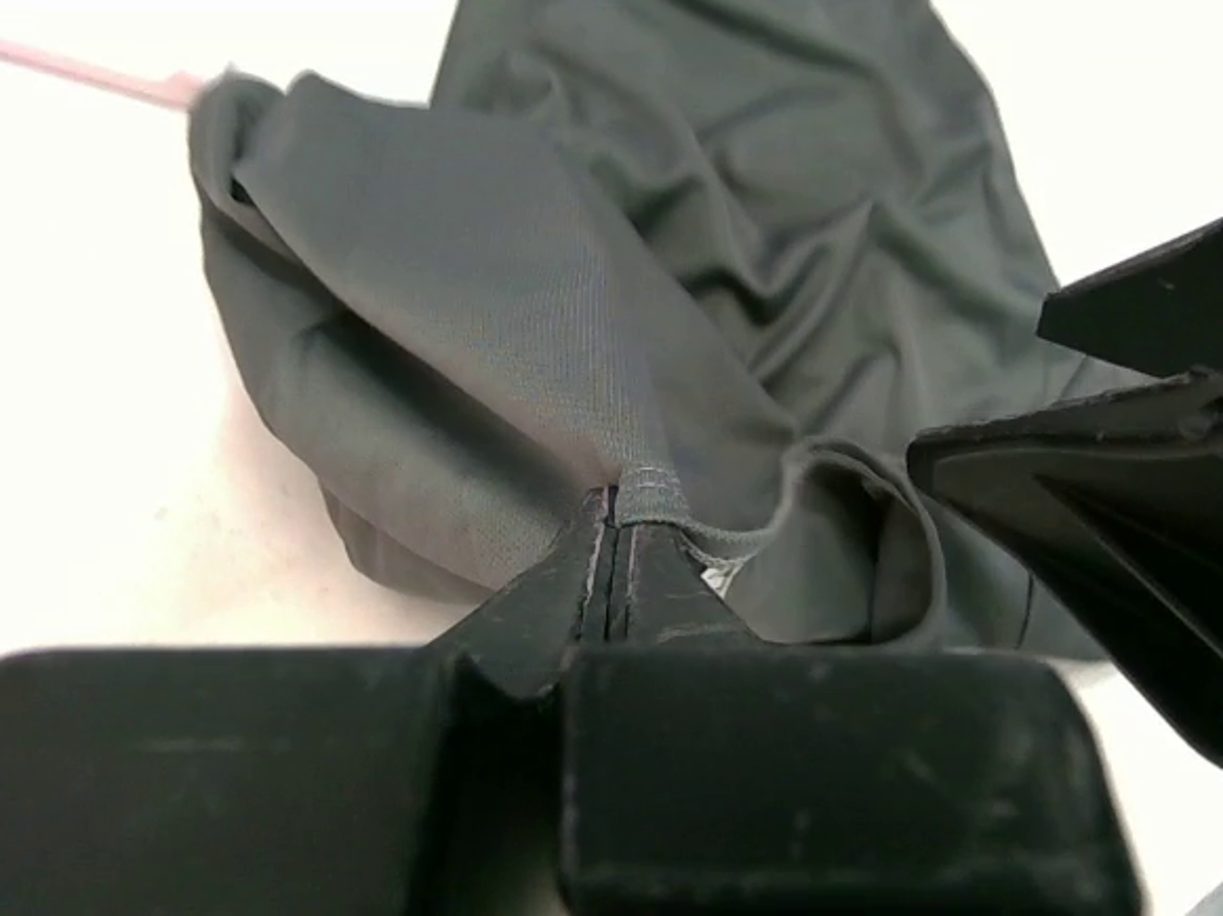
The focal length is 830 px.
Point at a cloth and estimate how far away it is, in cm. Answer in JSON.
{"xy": [695, 243], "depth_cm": 30.8}
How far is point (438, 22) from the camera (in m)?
0.348
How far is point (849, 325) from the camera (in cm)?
32.6
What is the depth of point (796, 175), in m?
0.350
